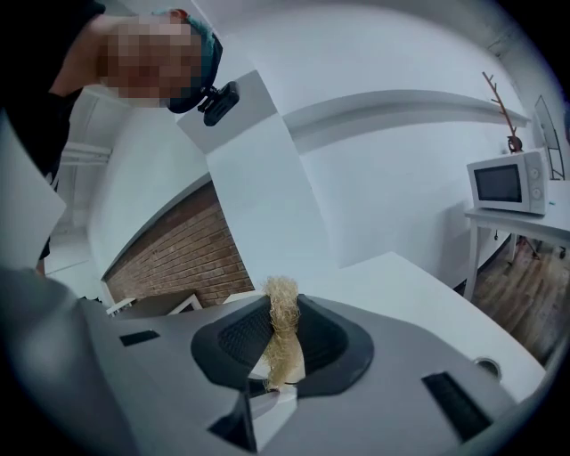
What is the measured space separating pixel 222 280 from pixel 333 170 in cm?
100.1

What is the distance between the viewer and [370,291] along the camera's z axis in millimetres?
332

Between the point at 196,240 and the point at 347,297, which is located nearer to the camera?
the point at 347,297

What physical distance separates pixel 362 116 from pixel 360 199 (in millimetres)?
484

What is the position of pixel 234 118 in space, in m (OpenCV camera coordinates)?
(-0.215, -0.463, 0.452)

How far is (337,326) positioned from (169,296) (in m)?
1.523

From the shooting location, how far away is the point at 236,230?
23.11 inches

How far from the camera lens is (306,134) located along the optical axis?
627 mm

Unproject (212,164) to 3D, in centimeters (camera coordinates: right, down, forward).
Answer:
(-34.9, -30.3, 55.7)

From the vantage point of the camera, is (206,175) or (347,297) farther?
(206,175)

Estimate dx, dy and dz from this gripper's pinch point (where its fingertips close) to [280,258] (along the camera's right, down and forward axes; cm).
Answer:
(-1.8, 7.9, 46.1)

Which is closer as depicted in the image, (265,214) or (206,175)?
(265,214)

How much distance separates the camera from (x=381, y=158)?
1.896 feet

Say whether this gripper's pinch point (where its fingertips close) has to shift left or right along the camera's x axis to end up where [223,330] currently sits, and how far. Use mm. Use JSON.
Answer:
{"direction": "left", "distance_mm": 22}

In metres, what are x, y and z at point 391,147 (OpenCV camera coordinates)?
(0.577, -0.441, 0.556)

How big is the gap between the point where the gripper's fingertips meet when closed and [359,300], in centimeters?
33.6

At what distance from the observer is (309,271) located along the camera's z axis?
55.0 centimetres

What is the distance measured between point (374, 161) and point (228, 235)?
0.947 meters

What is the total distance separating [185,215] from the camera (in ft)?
2.784

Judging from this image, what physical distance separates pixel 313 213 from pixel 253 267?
36.4cm

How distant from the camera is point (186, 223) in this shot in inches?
33.78

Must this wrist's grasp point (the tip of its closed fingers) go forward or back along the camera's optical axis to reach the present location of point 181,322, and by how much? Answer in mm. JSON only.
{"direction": "back", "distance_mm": 60}

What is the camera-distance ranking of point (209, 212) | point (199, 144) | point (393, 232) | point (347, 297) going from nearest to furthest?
1. point (347, 297)
2. point (199, 144)
3. point (393, 232)
4. point (209, 212)

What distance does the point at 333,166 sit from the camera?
2.077 feet

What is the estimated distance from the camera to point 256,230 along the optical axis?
567mm

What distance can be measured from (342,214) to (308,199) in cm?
26.1

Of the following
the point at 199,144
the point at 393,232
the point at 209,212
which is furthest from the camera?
the point at 209,212
